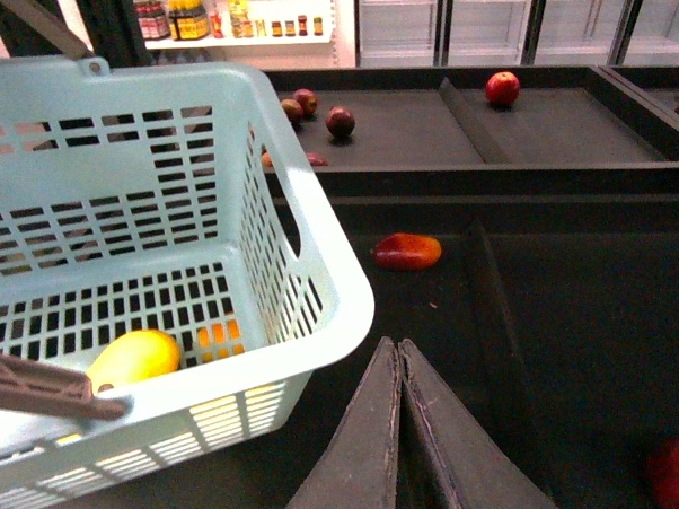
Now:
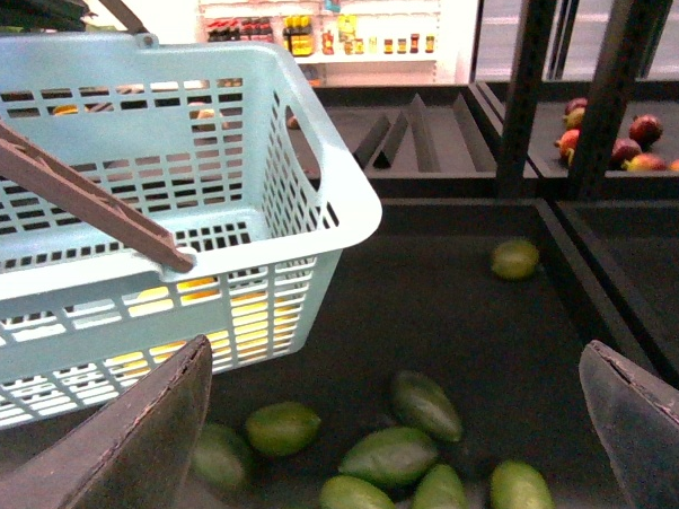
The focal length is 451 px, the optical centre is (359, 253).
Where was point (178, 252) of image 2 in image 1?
[100, 402]
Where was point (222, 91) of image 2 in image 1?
[187, 122]
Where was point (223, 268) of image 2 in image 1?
[167, 405]
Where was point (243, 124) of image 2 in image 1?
[214, 157]
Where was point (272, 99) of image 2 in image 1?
[247, 131]
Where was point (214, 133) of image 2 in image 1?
[180, 168]
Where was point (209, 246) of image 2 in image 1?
[179, 295]
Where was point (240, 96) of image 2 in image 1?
[210, 126]
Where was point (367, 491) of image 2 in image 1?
out of view
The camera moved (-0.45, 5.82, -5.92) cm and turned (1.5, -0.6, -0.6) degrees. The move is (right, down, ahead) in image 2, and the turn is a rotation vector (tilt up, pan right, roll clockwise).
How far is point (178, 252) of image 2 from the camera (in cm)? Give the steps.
Same point in image 1: (100, 402)
Lens distortion: small
Without the rotation = (100, 402) rotated by (-1.5, 0.6, 0.6) degrees = (102, 412)
Disparity in y = 412 − 252 = 160 px
Pixels from centre = 412 − 253 = 159 px
Depth = (focal length × move down − pixels from centre × move ahead) / disparity = (451 × 5.82 − 159 × (-5.92)) / 160 = (2624.82 − (-941.28)) / 160 = 3566.1 / 160 = 22.3 cm
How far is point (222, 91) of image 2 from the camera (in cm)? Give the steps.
Same point in image 1: (187, 122)
Lens distortion: small
Without the rotation = (187, 122) rotated by (-1.5, 0.6, 0.6) degrees = (195, 133)
Disparity in y = 133 − 91 = 42 px
Pixels from centre = 133 − 253 = -120 px
Depth = (focal length × move down − pixels from centre × move ahead) / disparity = (451 × 5.82 − (-120) × (-5.92)) / 42 = (2624.82 − 710.4) / 42 = 1914.42 / 42 = 45.6 cm
